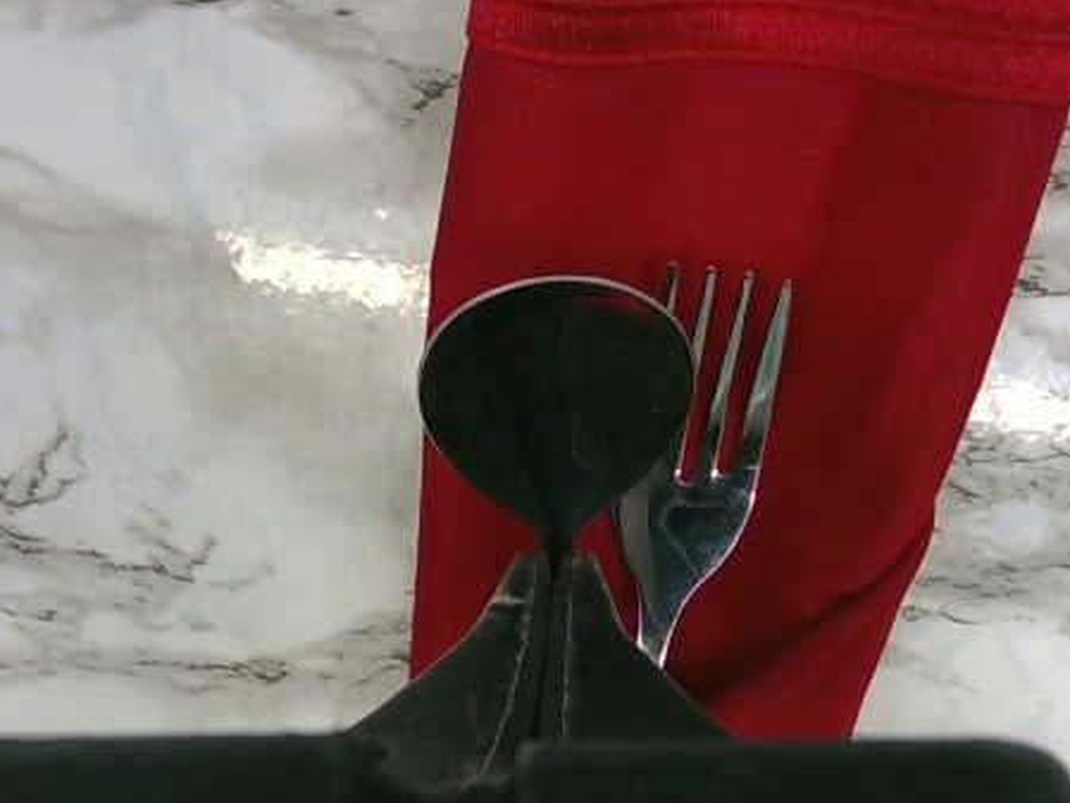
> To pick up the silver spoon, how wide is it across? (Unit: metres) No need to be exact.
0.04
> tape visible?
No.
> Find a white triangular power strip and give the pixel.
No white triangular power strip in this image.
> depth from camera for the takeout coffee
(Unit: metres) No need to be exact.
No takeout coffee in this image.
